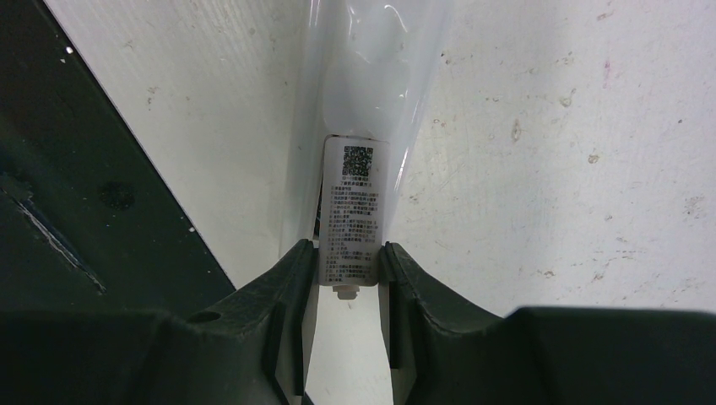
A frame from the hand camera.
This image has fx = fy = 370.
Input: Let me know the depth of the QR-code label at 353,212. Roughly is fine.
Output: Approximately 5 inches
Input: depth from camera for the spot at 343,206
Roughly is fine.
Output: Approximately 5 inches
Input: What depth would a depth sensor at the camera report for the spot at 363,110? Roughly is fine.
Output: Approximately 5 inches
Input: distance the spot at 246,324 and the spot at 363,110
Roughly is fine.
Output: Approximately 3 inches
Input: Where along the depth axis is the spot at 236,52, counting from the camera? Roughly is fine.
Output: Approximately 5 inches
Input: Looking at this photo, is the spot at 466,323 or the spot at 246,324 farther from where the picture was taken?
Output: The spot at 246,324
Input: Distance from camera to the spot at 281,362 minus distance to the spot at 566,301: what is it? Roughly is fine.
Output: Approximately -7 inches
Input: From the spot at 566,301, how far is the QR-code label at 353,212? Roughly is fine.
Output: Approximately 7 inches
